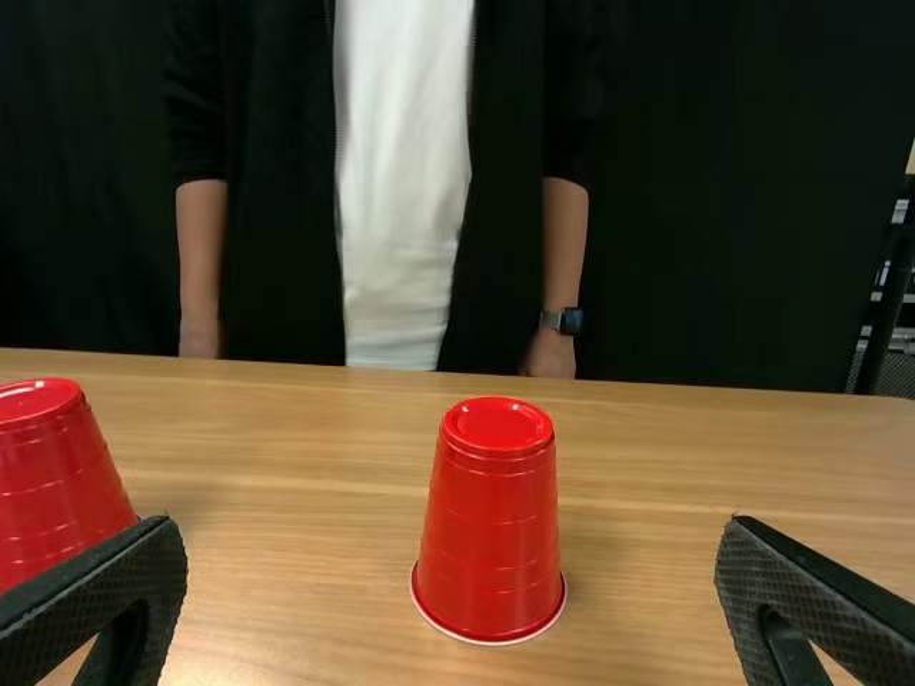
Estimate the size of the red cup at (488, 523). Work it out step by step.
Physical span: about 13.6 cm
Edges: (488, 398), (488, 643)
Span in the image = 643 - 398 = 245 px
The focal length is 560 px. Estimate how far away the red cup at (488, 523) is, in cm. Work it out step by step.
Depth = focal length * physical span / span in the image = 560 * 13.6 / 245 = 31.1 cm
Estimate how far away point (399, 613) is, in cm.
32.2
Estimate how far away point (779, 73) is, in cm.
76.9
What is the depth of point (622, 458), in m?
0.484
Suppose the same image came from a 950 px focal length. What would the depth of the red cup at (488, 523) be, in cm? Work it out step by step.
Depth = focal length * physical span / span in the image = 950 * 13.6 / 245 = 52.7 cm
